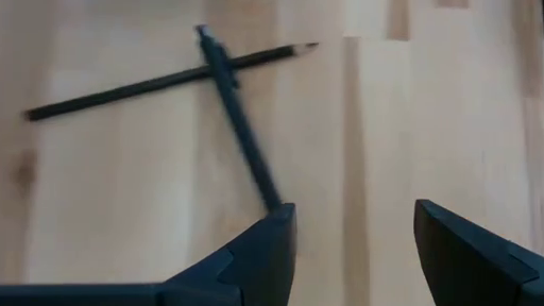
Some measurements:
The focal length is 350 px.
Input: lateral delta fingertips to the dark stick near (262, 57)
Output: Maybe 5.0 centimetres to the left.
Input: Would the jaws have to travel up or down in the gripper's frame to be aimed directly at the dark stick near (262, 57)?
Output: It's up.
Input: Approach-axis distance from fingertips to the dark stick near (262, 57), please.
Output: About 13.9 centimetres.
